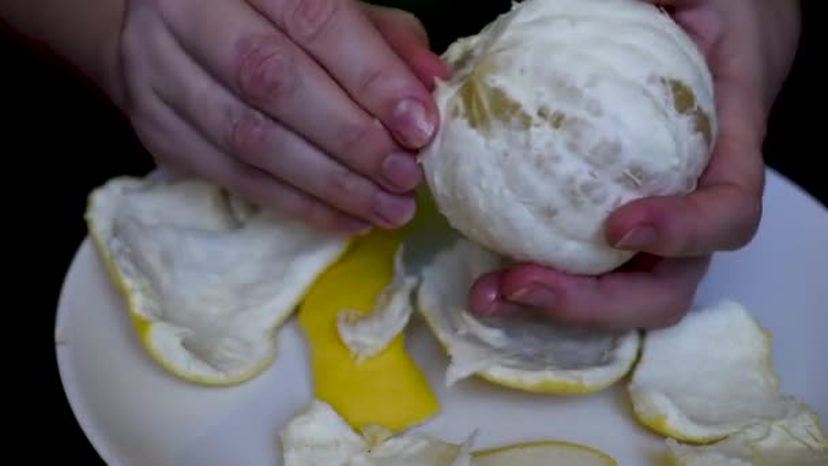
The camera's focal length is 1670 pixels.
the curled peel @ (379, 315) width (real): 2.1cm
true width of the piece of peel @ (204, 273): 8.3cm
